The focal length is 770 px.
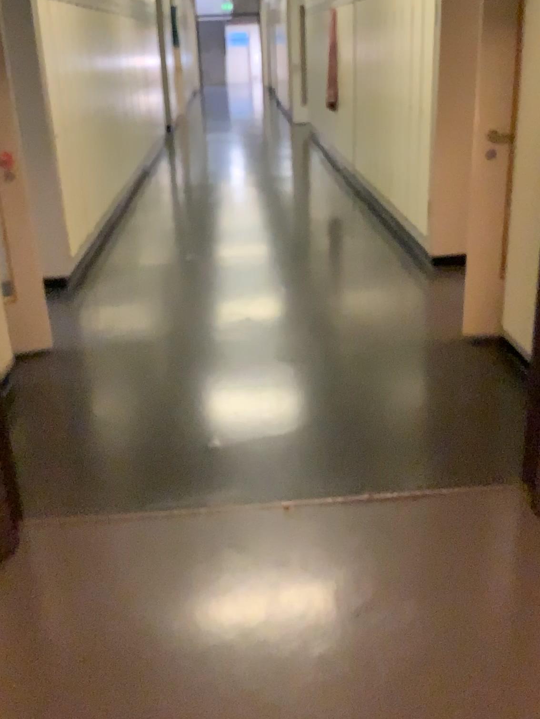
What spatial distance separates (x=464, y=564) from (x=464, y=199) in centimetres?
295

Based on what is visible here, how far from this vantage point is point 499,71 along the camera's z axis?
138 inches

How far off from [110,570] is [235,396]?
1.22m

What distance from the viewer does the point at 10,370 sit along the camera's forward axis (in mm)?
3662

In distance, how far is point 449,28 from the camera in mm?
4537

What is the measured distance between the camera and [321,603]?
217 cm

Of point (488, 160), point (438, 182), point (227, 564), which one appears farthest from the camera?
point (438, 182)

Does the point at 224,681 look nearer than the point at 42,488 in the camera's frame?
Yes

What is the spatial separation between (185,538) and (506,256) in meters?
2.07

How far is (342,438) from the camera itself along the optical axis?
3.03m

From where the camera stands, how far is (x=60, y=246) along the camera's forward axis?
4.81 meters

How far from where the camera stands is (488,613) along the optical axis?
2104 millimetres

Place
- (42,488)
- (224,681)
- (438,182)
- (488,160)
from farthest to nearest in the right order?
(438,182)
(488,160)
(42,488)
(224,681)

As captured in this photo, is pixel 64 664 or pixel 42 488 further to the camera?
pixel 42 488

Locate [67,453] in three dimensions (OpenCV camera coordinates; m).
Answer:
(-0.78, 0.36, 3.00)

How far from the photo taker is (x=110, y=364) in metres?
3.79

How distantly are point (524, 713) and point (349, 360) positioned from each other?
211 cm

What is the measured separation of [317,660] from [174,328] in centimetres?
251

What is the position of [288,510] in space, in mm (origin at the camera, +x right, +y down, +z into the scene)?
(63, 503, 2602)

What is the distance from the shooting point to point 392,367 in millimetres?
3645

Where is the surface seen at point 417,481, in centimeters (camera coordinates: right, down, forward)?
(52, 43, 273)

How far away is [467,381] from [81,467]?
1.73 meters

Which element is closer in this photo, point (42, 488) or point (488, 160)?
point (42, 488)
